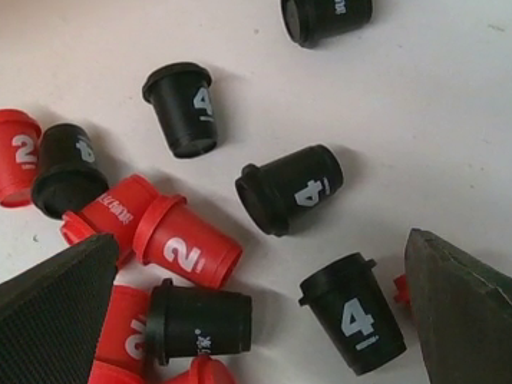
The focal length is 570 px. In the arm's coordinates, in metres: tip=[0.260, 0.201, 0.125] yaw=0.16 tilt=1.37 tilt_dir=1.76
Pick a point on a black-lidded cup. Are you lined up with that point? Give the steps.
Black-lidded cup: pixel (344, 295)
Spot straight below the gripper: (287, 342)
Offset right in the image ~ 0.026 m
Offset up in the image ~ 0.010 m
Image right, in the arm's axes = (cos(yaw), sin(yaw)) = (cos(0.16), sin(0.16)) = (0.987, 0.159)
Image up, in the arm's axes = (-sin(yaw), cos(yaw)) = (-0.159, 0.987)
Move = offset right * image right + offset up * image up = 0.026 * (0.987, 0.159) + 0.010 * (-0.159, 0.987) = (0.024, 0.014) m
Goal = tip + move = (0.260, 0.201) + (0.024, 0.014) = (0.284, 0.215) m
Distance to move = sqrt(0.024**2 + 0.014**2) = 0.028 m
Lined up (within 0.02 m)? 0.028 >= 0.02, so no
